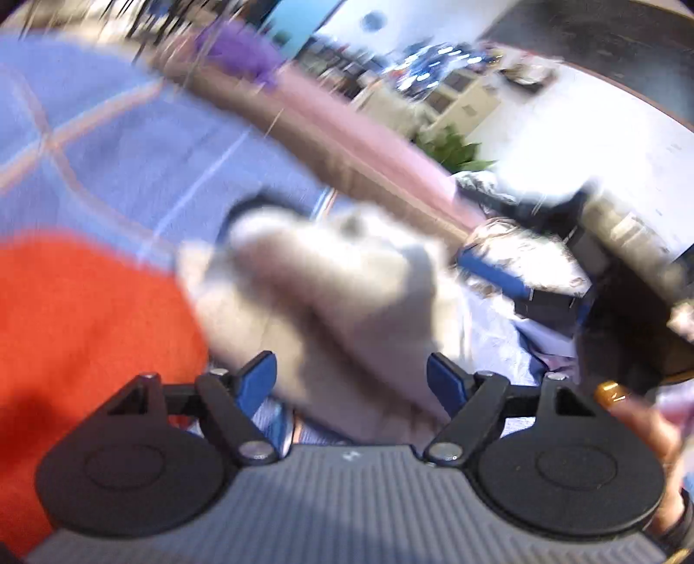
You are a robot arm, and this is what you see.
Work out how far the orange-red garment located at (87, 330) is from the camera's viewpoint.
Estimated at 12.0 cm.
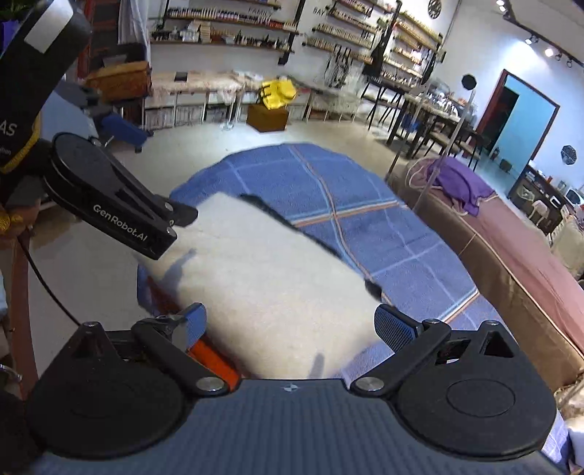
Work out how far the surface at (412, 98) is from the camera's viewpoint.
Estimated at 266.1 cm.
